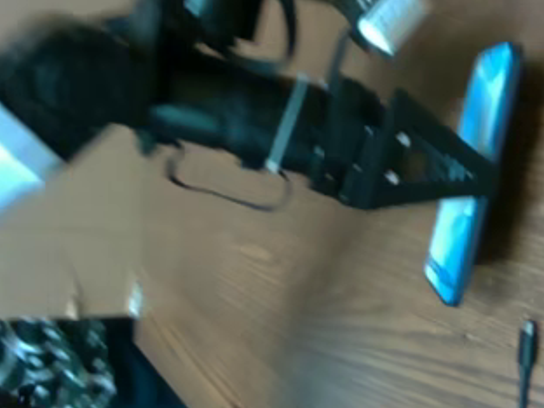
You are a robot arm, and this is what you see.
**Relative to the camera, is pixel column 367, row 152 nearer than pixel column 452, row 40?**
yes

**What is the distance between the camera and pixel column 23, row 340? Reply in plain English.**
Pixel column 23, row 340 has a depth from the camera of 115.1 centimeters.

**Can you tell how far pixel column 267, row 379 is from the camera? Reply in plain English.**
The range from the camera to pixel column 267, row 379 is 61.3 centimeters.

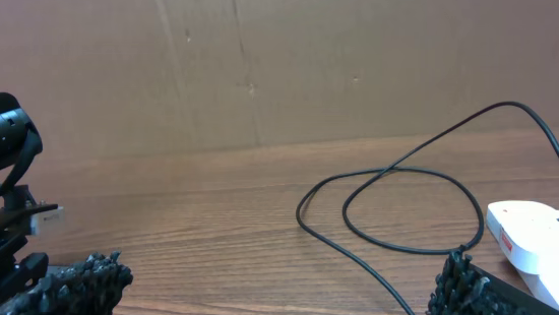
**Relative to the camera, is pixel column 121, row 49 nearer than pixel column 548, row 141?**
no

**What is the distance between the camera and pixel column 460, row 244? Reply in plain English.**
Pixel column 460, row 244 has a depth from the camera of 33.9 centimeters.

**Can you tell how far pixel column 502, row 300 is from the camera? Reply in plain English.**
The range from the camera to pixel column 502, row 300 is 6.9 centimeters.

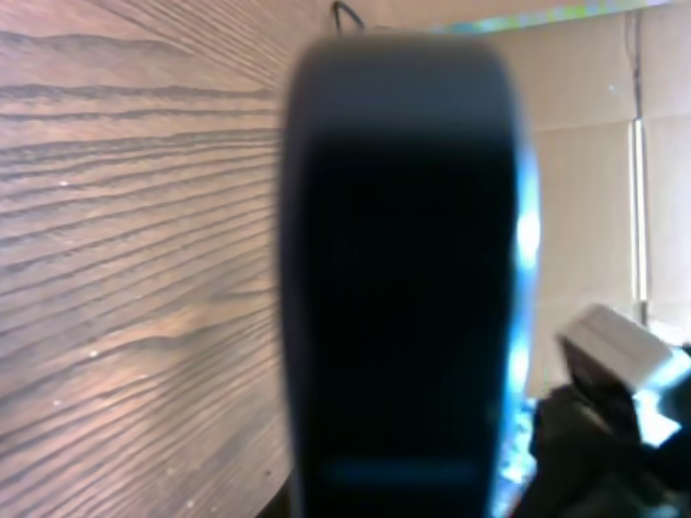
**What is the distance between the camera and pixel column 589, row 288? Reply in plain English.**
Pixel column 589, row 288 has a depth from the camera of 96.1 centimeters.

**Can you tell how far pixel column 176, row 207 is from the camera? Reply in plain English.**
The range from the camera to pixel column 176, row 207 is 21.6 centimeters.

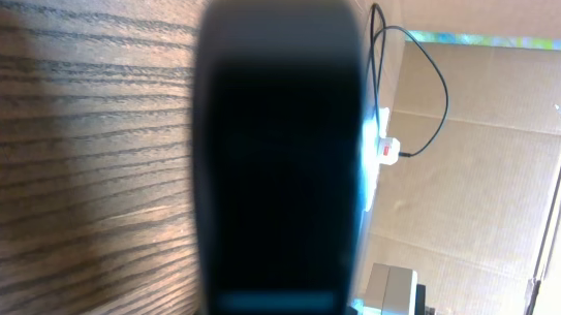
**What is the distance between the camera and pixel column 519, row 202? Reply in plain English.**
Pixel column 519, row 202 has a depth from the camera of 90.5 centimeters.

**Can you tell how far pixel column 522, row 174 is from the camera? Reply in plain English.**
The range from the camera to pixel column 522, row 174 is 90.1 centimeters.

